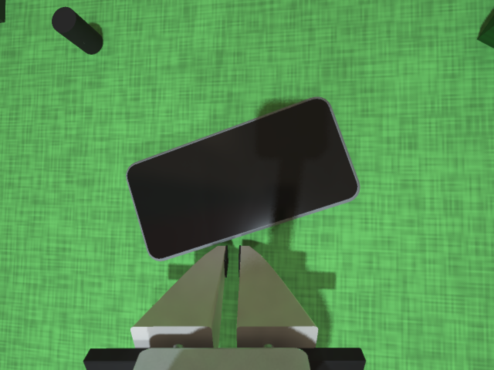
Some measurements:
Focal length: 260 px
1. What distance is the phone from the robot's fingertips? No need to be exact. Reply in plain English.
5 centimeters.
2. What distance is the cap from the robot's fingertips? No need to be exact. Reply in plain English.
18 centimeters.
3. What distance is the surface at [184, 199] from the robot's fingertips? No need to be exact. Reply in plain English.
5 centimeters.
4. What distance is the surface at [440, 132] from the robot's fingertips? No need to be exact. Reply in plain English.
15 centimeters.
